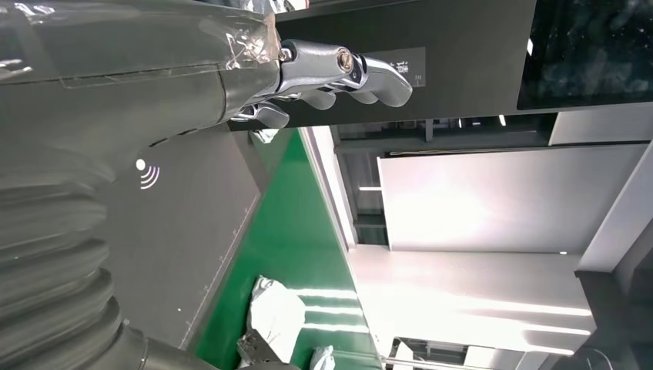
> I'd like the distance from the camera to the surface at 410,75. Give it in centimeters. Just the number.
34.8
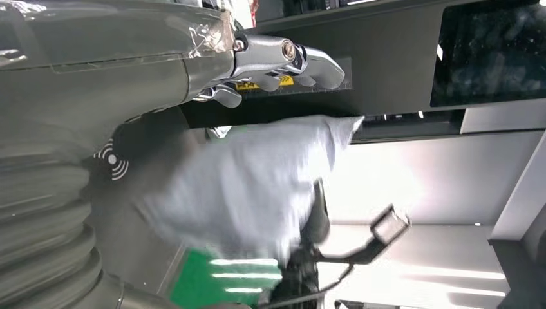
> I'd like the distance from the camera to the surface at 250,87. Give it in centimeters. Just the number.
38.0
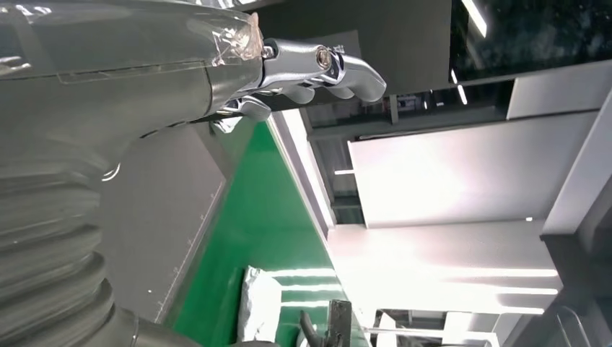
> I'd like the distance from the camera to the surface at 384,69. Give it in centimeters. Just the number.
35.4
